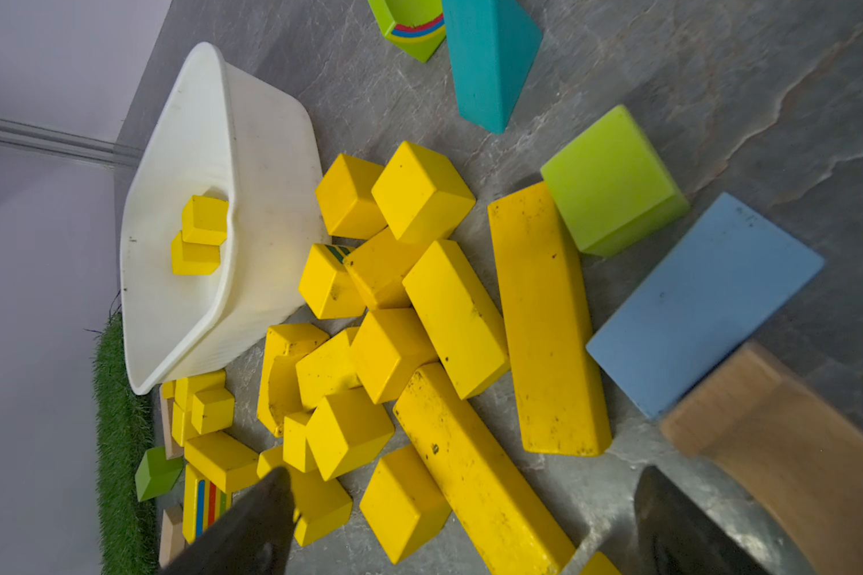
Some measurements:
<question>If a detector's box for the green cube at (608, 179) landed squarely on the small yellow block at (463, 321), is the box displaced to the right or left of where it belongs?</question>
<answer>left</answer>
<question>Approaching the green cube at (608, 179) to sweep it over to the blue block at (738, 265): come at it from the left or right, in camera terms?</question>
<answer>left</answer>
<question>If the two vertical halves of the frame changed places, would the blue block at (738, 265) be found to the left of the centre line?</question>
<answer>yes</answer>
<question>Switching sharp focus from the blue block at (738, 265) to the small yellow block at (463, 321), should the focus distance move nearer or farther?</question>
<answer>farther</answer>
